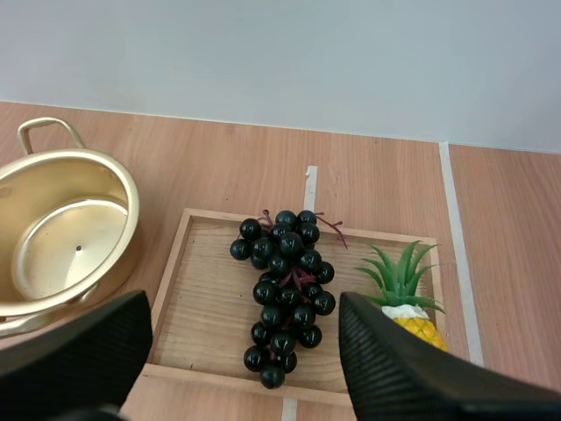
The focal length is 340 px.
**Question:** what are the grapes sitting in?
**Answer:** a shallow wooden tray

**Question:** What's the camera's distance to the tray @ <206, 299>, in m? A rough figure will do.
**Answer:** 0.32m.

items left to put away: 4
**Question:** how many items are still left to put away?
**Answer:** 4 items

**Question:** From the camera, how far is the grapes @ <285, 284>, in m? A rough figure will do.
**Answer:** 0.30m.

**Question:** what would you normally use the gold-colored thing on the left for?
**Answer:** it's a pot, normally used for cooking food.

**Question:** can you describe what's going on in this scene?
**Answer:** a wood-grain table holds a shallow wooden tray with dark grapes and a toy-looking pineapple in it. a gold-colored pot sits to the left of the tray, and there are pale strips on the table with a plain light grey surface behind it. dark gripper fingers poke in from the bottom.

